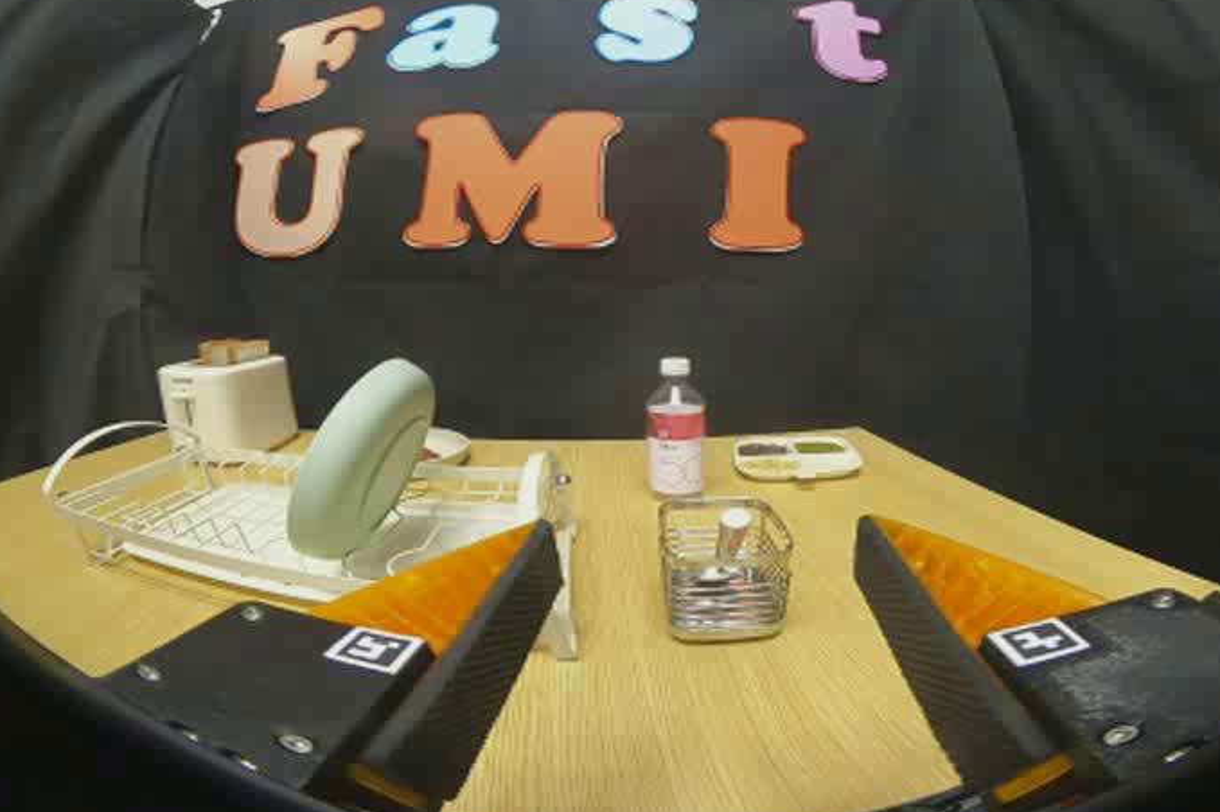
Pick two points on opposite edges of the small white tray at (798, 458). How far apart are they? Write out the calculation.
Physical span: about 16.7 cm
Edges: (732, 458), (863, 458)
Apparent span = 863 - 732 = 131 px
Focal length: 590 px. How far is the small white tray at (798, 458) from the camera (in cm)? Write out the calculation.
Distance = focal length * physical span / apparent span = 590 * 16.7 / 131 = 75.2 cm
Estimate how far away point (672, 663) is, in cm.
29.0
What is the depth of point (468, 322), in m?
0.900
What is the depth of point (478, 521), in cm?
49.3
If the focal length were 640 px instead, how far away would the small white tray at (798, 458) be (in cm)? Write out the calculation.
Distance = focal length * physical span / apparent span = 640 * 16.7 / 131 = 81.6 cm
